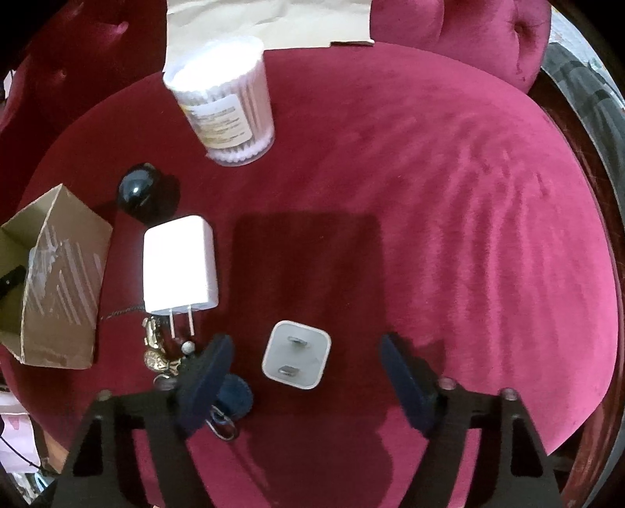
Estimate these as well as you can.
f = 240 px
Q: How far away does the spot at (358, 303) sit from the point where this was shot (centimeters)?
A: The estimated depth of the spot at (358, 303) from the camera is 13.1 centimeters.
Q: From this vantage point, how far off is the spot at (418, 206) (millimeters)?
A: The distance between the lens and the spot at (418, 206) is 146 millimeters.
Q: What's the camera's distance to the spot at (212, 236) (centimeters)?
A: The camera sees the spot at (212, 236) at a depth of 13.5 centimeters.
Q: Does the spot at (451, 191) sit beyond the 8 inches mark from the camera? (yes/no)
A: no
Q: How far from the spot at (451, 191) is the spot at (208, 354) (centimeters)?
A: The straight-line distance between the spot at (208, 354) and the spot at (451, 191) is 18.5 centimeters.
